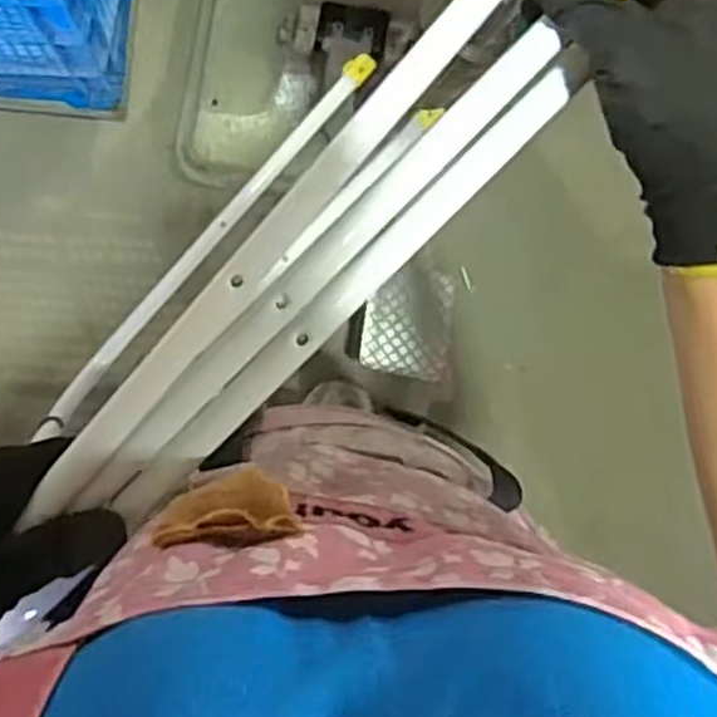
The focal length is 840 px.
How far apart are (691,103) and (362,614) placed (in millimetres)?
230

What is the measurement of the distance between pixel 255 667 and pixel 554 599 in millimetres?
78

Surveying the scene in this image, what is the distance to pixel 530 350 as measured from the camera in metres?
1.551

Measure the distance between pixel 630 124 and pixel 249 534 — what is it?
21.9cm

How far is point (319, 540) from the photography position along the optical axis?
289 mm

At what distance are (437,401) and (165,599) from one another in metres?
1.226

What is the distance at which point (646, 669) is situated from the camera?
0.230m

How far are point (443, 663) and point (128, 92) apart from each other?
4.144 ft

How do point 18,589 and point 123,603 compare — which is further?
point 18,589

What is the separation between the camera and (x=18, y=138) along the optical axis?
50.94 inches

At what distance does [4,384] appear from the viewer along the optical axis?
134.7 cm

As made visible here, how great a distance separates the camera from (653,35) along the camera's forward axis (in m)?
0.322

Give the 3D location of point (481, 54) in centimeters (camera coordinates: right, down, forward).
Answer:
(5.3, -13.4, 35.6)

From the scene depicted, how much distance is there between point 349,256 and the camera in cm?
37.3

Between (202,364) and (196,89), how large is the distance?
1022 mm

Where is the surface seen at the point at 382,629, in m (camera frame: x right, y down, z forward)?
(0.004, 0.066, 0.236)

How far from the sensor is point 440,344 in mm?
1267

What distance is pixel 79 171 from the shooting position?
4.389 ft

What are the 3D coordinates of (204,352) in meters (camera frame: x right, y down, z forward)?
(-0.068, -0.005, 0.362)
